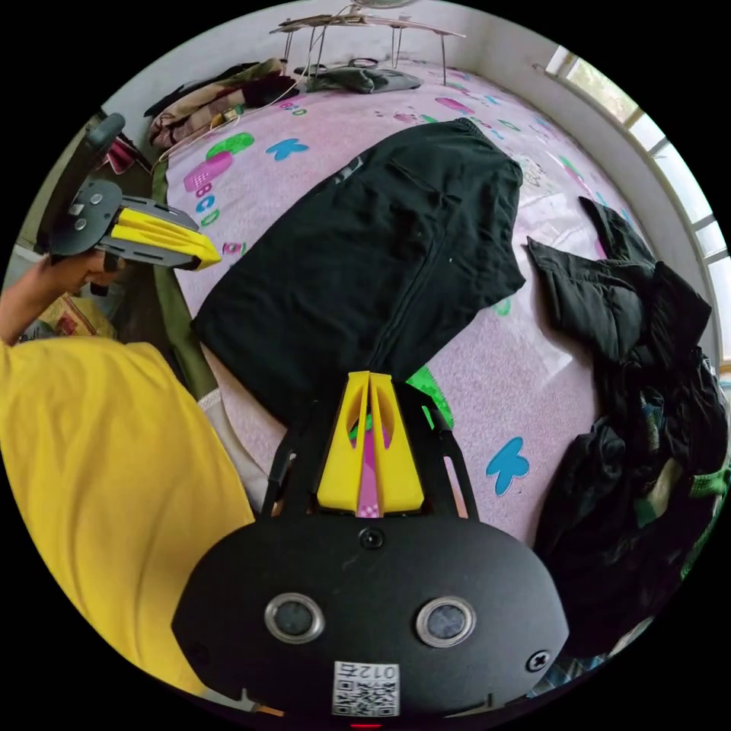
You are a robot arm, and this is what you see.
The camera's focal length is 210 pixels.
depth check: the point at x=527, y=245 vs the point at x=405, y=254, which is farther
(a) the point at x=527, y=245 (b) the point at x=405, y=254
a
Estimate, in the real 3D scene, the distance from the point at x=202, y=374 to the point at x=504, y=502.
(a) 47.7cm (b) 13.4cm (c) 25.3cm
a
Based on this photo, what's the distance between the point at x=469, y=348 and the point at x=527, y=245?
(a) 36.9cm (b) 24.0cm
b
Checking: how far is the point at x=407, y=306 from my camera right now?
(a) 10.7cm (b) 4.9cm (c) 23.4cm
c
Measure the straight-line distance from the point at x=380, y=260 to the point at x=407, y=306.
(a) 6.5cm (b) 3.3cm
a
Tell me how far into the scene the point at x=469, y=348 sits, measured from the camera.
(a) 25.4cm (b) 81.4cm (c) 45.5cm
a
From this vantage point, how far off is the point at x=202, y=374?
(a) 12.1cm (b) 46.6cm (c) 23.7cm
c
